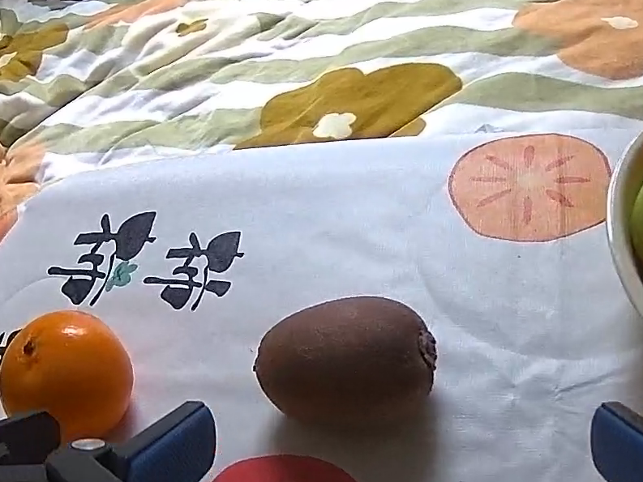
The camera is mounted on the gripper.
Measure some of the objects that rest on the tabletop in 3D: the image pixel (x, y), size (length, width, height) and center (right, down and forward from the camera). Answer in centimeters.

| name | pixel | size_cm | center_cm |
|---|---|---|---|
| brown kiwi | [364, 361] | [6.4, 3.8, 3.4] | [1.0, 4.8, 21.4] |

